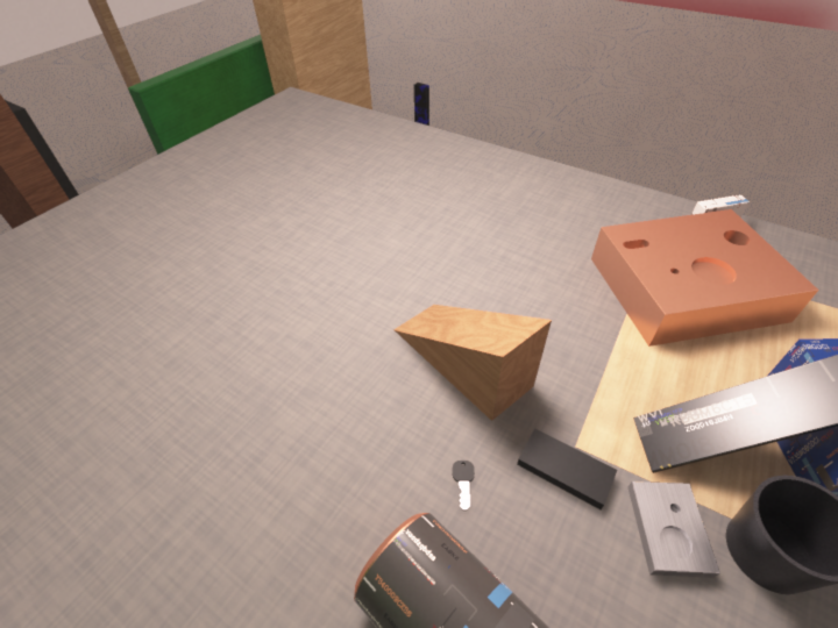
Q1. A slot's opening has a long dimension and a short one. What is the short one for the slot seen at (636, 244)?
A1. 0.5in.

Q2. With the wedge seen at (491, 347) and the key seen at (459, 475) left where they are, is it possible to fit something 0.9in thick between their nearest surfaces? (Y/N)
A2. Y.

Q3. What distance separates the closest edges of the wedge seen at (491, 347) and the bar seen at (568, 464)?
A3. 1.3in.

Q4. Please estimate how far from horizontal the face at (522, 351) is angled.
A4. 89°.

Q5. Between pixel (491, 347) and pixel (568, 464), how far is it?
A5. 4.7in.

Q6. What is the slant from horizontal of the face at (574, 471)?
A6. 0°.

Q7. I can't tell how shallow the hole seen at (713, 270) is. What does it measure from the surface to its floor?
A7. 0.3in.

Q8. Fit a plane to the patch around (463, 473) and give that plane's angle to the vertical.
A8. 90°.

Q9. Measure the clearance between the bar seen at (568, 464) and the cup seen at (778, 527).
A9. 3.4in.

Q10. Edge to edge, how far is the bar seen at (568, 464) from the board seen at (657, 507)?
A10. 0.5in.

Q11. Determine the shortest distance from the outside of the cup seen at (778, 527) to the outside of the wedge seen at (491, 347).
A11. 7.1in.

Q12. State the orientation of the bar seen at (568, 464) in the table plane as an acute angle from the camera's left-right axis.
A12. 33°.

